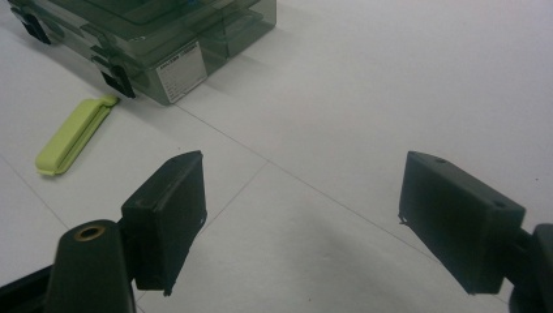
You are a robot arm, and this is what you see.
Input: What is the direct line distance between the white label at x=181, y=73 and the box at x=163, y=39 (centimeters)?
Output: 2.6 cm
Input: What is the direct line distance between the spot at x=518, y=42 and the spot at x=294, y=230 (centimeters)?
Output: 24.3 cm
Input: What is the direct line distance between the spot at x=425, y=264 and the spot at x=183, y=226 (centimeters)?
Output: 11.0 cm
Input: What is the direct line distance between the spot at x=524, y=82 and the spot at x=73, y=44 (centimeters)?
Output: 33.4 cm
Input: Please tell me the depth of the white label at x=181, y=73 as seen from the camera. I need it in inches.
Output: 7.3 in
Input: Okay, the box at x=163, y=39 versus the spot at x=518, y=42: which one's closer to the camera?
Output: The box at x=163, y=39
